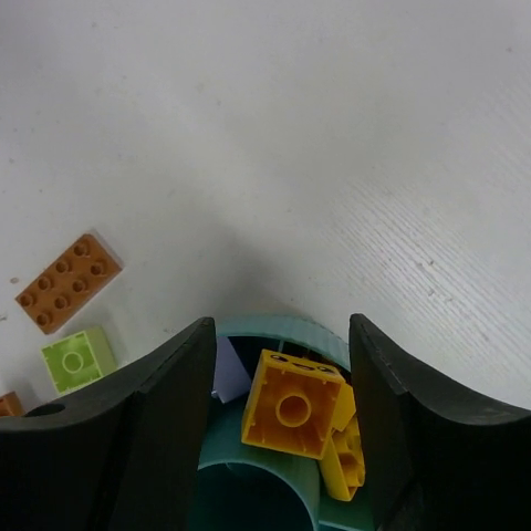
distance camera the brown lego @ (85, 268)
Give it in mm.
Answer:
Roughly 276 millimetres
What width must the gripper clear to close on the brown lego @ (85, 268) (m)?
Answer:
Roughly 0.032 metres
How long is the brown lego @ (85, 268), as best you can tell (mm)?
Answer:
Roughly 63 millimetres
